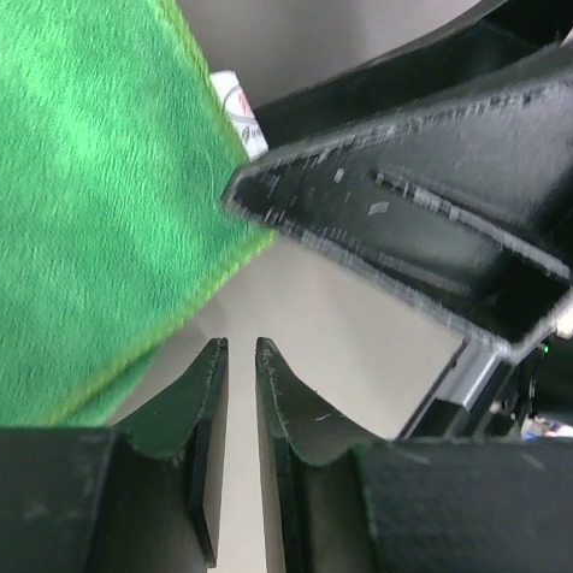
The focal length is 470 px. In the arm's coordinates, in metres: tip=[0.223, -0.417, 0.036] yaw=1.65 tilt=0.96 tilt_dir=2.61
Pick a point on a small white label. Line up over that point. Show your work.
Small white label: at (226, 84)
Going straight down, the gripper lands at: (206, 339)
Error right in the image ~ -0.002 m
Error up in the image ~ 0.080 m
Image right, in the arm's axes = (cos(yaw), sin(yaw)) = (cos(1.65), sin(1.65)) = (-0.079, 0.997)
Image up, in the arm's axes = (-sin(yaw), cos(yaw)) = (-0.997, -0.079)
Move = error right * image right + error up * image up = -0.002 * (-0.079, 0.997) + 0.080 * (-0.997, -0.079) = (-0.080, -0.008) m
New position = tip + move = (0.223, -0.417) + (-0.080, -0.008) = (0.143, -0.425) m
Length of the move = sqrt((-0.080)**2 + (-0.008)**2) = 0.080 m
Already lined up (within 0.02 m)? 0.080 >= 0.02, so no
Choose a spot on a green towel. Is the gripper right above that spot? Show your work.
Green towel: at (45, 149)
Going straight down, the gripper lands at: (206, 339)
Error right in the image ~ -0.053 m
Error up in the image ~ 0.057 m
Image right, in the arm's axes = (cos(yaw), sin(yaw)) = (cos(1.65), sin(1.65)) = (-0.079, 0.997)
Image up, in the arm's axes = (-sin(yaw), cos(yaw)) = (-0.997, -0.079)
Move = error right * image right + error up * image up = -0.053 * (-0.079, 0.997) + 0.057 * (-0.997, -0.079) = (-0.053, -0.057) m
New position = tip + move = (0.223, -0.417) + (-0.053, -0.057) = (0.170, -0.474) m
Length of the move = sqrt((-0.053)**2 + (-0.057)**2) = 0.078 m
Lined up (within 0.02 m)? 0.078 >= 0.02, so no
